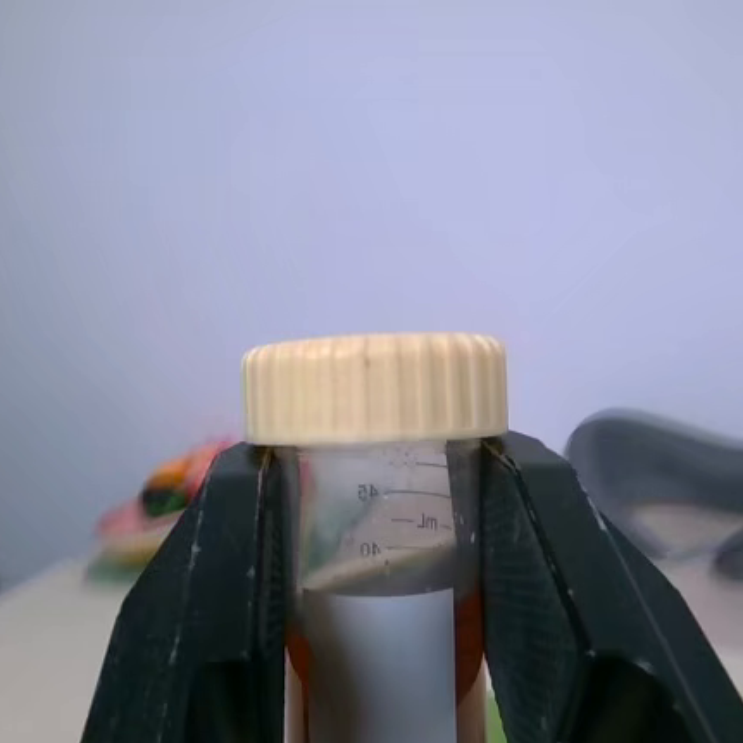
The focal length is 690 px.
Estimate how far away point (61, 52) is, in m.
0.794
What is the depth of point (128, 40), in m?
0.754
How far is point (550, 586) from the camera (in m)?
0.063
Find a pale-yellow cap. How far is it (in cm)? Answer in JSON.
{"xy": [374, 388], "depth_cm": 7.7}
